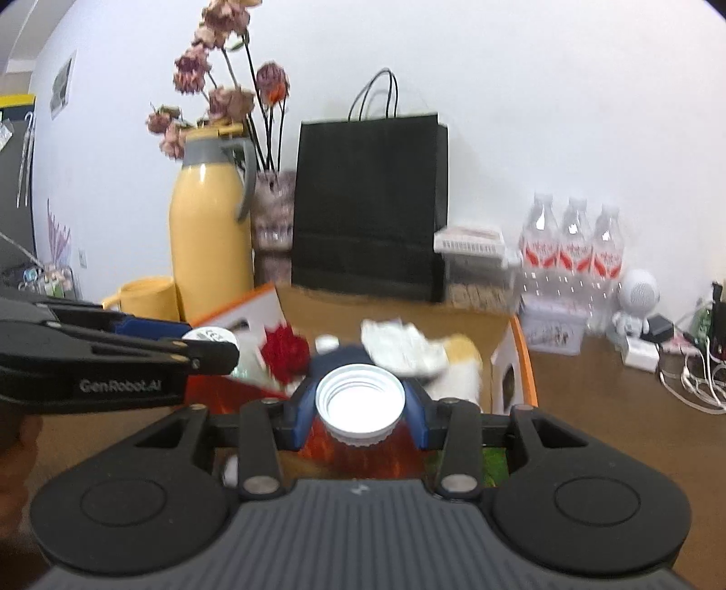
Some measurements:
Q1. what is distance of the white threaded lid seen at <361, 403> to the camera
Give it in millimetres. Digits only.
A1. 121

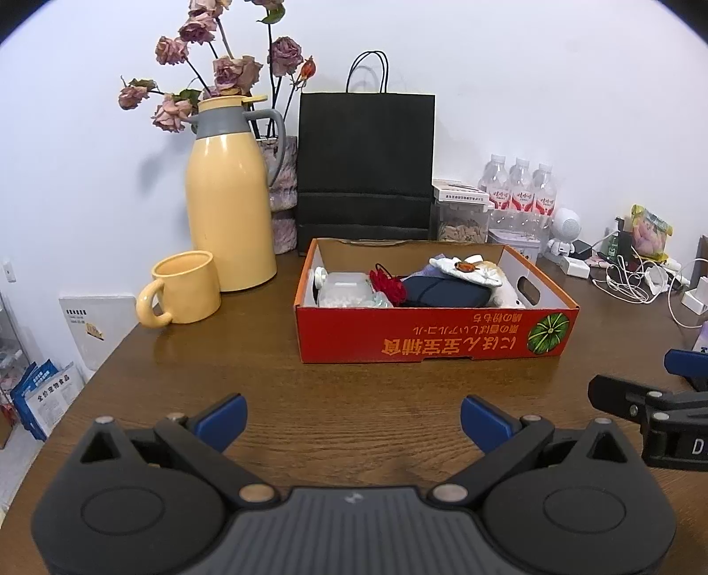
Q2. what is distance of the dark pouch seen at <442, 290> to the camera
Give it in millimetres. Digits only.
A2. 400

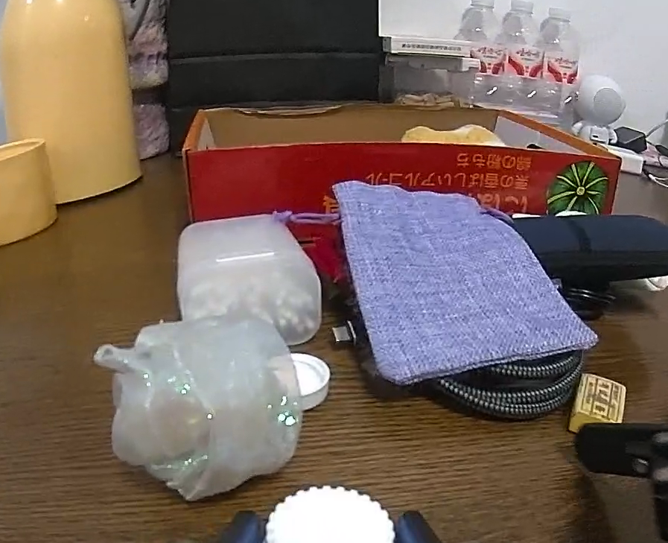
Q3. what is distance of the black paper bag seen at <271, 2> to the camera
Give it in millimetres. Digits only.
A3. 630

